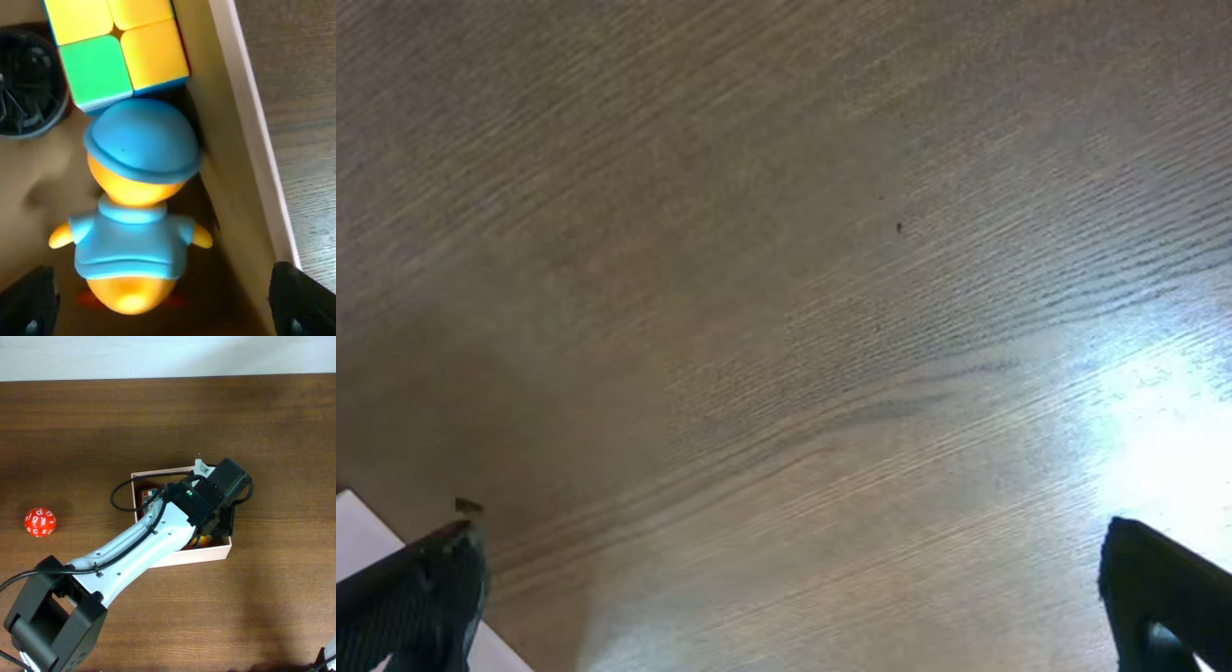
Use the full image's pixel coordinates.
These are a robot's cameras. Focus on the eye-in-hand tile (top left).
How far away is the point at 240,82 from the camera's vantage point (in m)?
0.096

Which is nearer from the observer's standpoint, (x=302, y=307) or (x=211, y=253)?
(x=302, y=307)

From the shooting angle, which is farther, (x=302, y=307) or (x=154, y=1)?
(x=154, y=1)

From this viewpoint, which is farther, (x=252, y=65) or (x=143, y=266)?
(x=252, y=65)

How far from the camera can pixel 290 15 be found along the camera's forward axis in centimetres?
19.2

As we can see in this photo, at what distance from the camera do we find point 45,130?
0.160 m

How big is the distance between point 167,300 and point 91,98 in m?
0.128

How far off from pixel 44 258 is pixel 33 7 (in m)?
0.131

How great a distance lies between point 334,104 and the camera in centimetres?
19.9

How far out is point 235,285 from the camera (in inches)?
7.19

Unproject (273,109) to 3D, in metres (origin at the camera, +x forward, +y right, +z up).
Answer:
(0.194, 0.064, 0.035)

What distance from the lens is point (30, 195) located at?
180 mm

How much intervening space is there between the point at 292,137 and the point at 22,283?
6.67 inches

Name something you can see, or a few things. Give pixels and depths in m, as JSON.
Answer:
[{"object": "container", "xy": [248, 136], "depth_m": 0.099}]

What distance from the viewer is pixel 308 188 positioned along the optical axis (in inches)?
7.89

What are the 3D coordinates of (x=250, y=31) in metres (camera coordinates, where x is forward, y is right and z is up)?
(0.189, 0.048, 0.081)

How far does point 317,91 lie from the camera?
0.646ft

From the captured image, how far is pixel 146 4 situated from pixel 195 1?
3.3 cm
